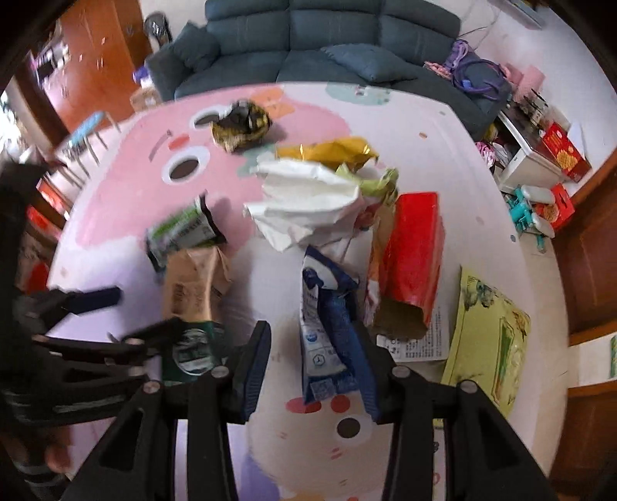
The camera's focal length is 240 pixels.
From the viewpoint of this shot, is the spot at pixel (155, 123) under 6 inches away? Answer yes or no. no
Need to know the nearer one: the spot at pixel (248, 406) or the spot at pixel (186, 269). Looking at the spot at pixel (248, 406) and the spot at pixel (186, 269), what sits nearer the lens is the spot at pixel (248, 406).
How far back from the lens is the spot at pixel (386, 432)? The camera is separated from the spot at pixel (386, 432) by 5.6 inches.
Can you tell how far the spot at pixel (185, 125) is from the camera? From the viewpoint of this photo, the spot at pixel (185, 125) is 11.2 inches away.
how far is it the spot at pixel (155, 123) to the spot at pixel (336, 252) The spot at pixel (155, 123) and the spot at pixel (336, 252) are 15.5 inches apart.
